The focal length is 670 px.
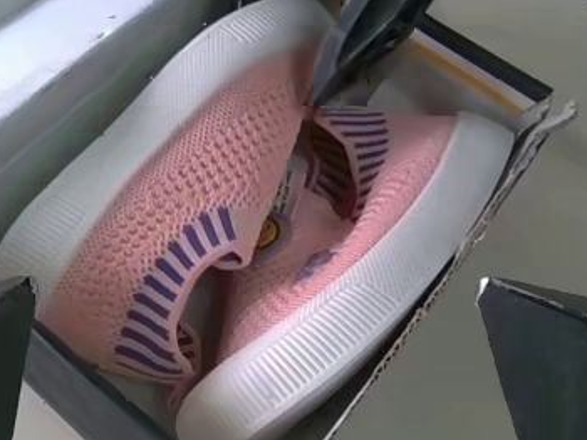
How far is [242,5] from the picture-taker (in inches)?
9.50

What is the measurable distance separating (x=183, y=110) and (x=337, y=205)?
0.061 meters

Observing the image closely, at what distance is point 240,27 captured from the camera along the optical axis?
0.721ft

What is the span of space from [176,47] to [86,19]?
33 mm

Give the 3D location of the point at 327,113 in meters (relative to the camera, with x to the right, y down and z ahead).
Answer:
(0.011, -0.036, 0.230)

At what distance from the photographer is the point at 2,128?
0.191 meters

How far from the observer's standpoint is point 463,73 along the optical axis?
23.9 centimetres

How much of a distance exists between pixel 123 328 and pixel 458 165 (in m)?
0.111

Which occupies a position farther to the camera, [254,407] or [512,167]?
[512,167]

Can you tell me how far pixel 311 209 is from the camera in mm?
223

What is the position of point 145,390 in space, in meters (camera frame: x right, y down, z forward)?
(-0.045, 0.052, 0.194)

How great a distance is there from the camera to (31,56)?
0.214 meters

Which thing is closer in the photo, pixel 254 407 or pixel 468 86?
pixel 254 407

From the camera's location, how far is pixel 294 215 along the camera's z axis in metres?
0.219

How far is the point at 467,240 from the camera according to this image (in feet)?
0.637

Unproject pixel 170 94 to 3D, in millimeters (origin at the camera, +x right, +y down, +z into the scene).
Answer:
(-40, -40, 210)

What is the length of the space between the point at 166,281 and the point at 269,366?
0.042m

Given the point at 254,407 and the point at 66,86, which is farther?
the point at 66,86

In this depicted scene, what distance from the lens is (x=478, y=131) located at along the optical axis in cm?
21.9

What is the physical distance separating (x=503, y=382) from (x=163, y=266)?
116 millimetres

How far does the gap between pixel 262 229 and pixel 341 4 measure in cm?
9.6
